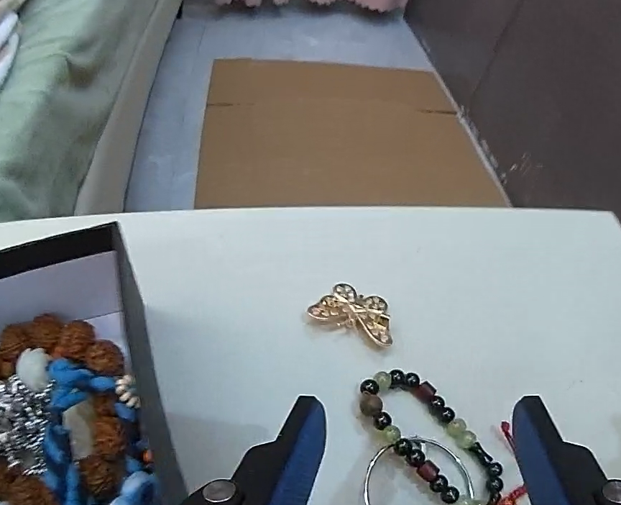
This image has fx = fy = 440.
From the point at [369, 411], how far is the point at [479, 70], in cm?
110.3 cm

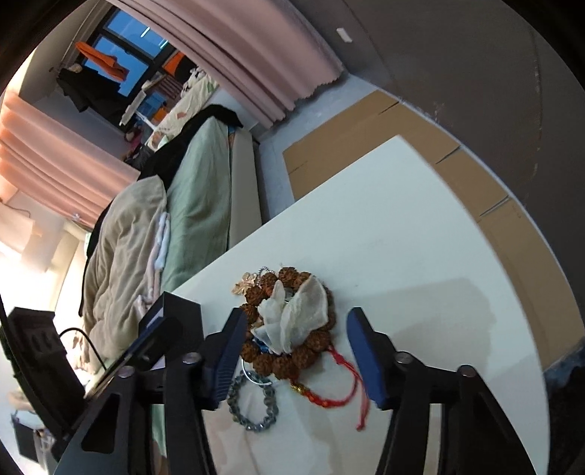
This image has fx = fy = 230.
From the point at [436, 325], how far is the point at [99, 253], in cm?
96.3 cm

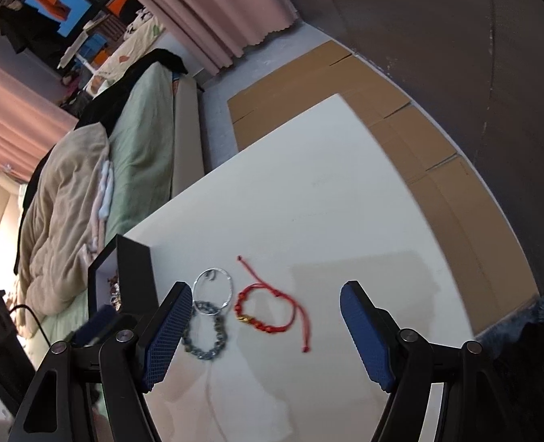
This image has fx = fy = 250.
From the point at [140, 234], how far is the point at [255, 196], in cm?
22.3 cm

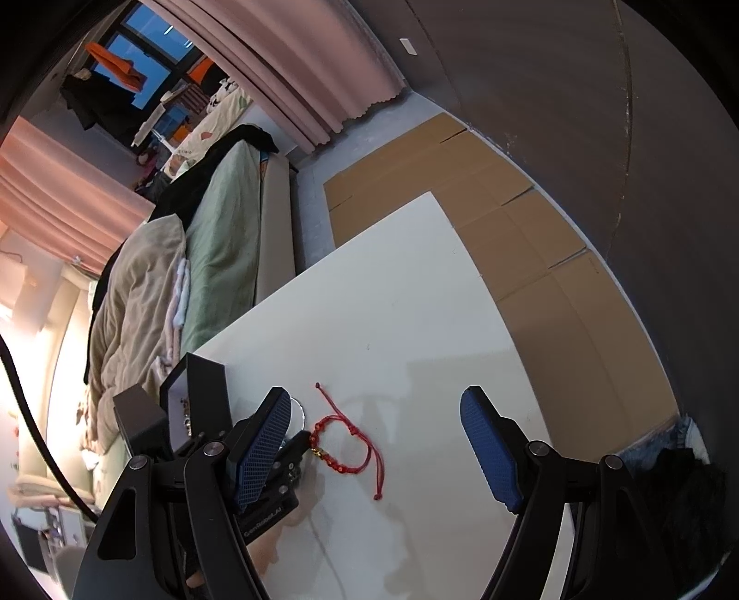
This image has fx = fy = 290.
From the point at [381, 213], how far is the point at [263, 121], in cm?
96.9 cm

